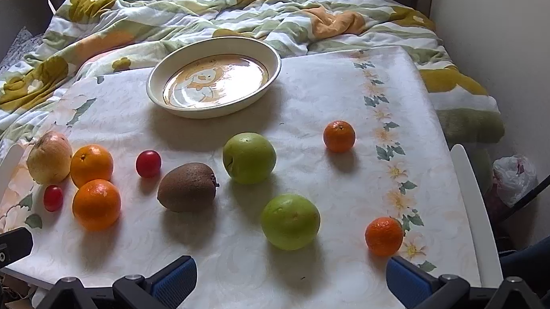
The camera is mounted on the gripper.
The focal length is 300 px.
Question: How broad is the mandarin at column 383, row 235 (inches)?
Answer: 1.5 inches

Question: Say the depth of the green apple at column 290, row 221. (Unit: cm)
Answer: 24.8 centimetres

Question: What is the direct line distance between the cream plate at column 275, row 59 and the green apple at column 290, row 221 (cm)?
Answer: 27.3 centimetres

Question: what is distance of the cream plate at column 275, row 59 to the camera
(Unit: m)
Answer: 0.411 metres

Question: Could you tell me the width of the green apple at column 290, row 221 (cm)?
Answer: 5.1 centimetres

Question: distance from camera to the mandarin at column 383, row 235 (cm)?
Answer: 25.5 centimetres

